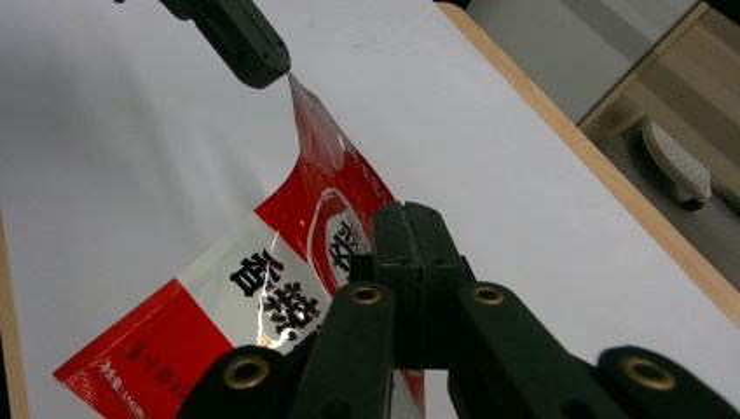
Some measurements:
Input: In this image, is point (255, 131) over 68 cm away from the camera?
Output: no
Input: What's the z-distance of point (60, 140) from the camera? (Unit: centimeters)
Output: 25.2 cm
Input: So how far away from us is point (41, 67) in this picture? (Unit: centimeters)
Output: 28.1 cm
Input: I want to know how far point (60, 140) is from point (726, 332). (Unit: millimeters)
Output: 558 mm
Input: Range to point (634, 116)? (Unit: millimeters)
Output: 1622 mm
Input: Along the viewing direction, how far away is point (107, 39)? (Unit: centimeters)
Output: 31.8 cm
